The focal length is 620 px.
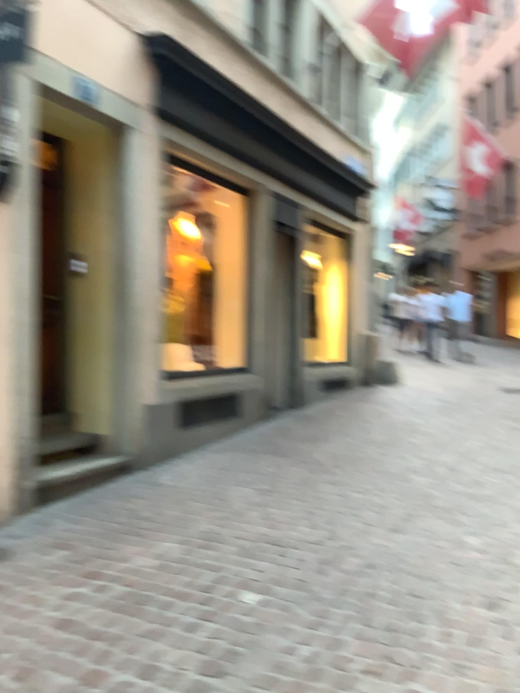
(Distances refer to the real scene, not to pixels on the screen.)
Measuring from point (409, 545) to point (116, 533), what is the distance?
160 cm

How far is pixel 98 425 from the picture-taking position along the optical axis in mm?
4904

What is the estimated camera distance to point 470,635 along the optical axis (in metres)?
2.35

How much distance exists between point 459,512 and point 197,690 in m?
2.11

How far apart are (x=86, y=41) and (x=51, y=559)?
364 cm

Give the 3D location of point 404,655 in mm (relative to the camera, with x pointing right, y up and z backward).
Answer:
(511, -1096, -2222)

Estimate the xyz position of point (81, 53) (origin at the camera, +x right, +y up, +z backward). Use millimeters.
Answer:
(-1302, 2134, -4534)

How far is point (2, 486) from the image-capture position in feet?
12.7

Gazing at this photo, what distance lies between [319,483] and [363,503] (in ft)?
1.67

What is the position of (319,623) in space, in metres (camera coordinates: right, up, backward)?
(0.24, -1.09, -2.47)

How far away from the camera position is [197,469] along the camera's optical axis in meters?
4.82

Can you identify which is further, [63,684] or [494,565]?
[494,565]

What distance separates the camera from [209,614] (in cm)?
257

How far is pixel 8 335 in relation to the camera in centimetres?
392

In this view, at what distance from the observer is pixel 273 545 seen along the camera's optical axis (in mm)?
3280

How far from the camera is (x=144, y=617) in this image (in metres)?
2.55

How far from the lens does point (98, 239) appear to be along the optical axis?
4883 mm

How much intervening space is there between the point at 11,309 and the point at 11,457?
3.09 ft

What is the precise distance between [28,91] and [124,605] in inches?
130
